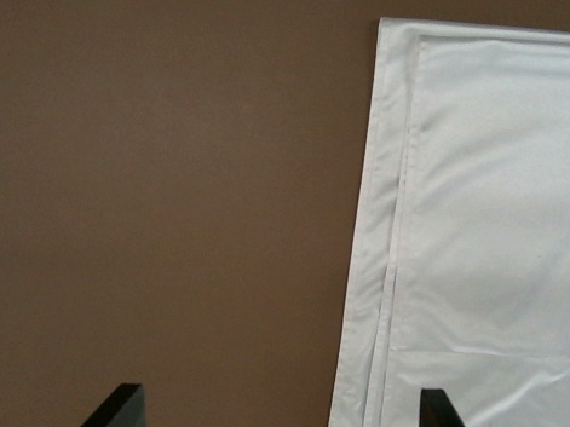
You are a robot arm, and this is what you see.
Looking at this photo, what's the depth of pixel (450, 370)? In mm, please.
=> I'd say 538 mm.
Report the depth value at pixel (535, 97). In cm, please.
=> 49.9 cm or so.
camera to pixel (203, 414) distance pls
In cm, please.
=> The depth is 57.1 cm.
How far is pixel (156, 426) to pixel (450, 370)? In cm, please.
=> I get 36.6 cm.
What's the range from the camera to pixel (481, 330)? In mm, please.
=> Maybe 530 mm.
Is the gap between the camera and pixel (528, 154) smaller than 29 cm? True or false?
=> False
